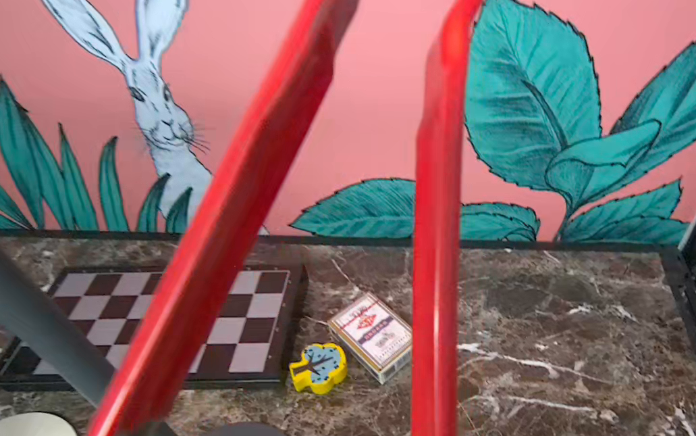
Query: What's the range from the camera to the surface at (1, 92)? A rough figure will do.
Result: 63 cm
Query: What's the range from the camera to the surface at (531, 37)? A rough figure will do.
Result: 47 cm
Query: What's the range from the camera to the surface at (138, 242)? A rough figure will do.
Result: 67 cm
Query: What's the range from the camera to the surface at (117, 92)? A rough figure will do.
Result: 60 cm
